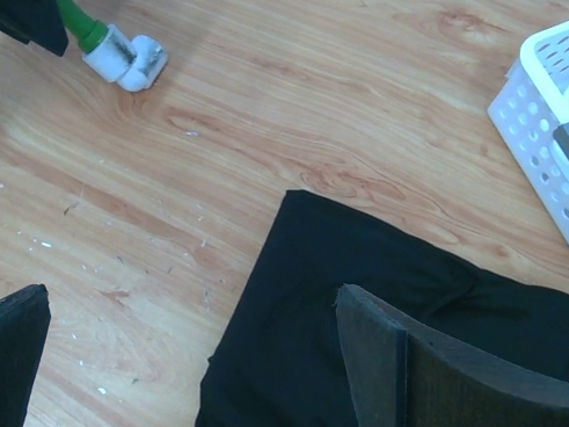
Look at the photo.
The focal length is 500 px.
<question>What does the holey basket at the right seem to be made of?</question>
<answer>White plastic</answer>
<question>The white fitting seen at (x=126, y=58) is how far from the camera, in inches? Digits only.</question>
<answer>15.8</answer>
<question>Less than 10 in from the camera: is that where the black cloth seen at (x=304, y=398) is?</question>
<answer>no</answer>
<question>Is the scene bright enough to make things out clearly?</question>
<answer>Yes, it's well lit</answer>
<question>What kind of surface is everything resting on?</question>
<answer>Things are resting on a light brown surface with a wood-grain pattern.</answer>
<question>Kindly provide the distance between pixel (x=399, y=76) and the white fitting seen at (x=126, y=58). (in inches) Digits only.</question>
<answer>9.1</answer>
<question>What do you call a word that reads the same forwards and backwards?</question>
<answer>A palindrome</answer>
